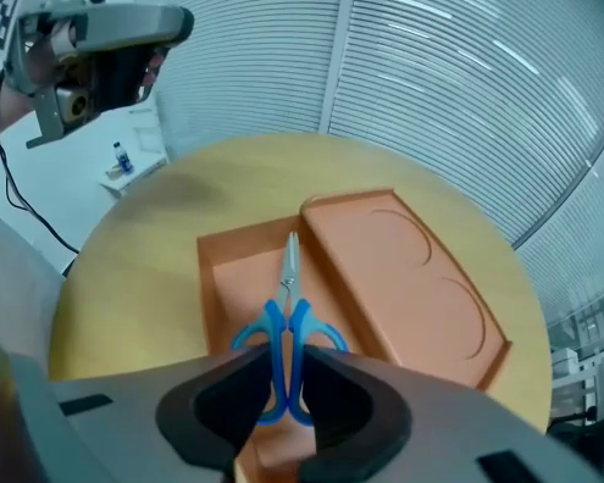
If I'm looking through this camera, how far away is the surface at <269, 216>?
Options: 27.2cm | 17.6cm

27.2cm

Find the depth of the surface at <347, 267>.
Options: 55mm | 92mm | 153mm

153mm

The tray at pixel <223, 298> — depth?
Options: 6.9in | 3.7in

6.9in

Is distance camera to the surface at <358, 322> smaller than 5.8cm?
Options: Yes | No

No

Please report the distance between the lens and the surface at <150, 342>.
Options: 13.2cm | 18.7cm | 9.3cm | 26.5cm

13.2cm

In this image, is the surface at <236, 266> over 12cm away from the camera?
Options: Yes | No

Yes

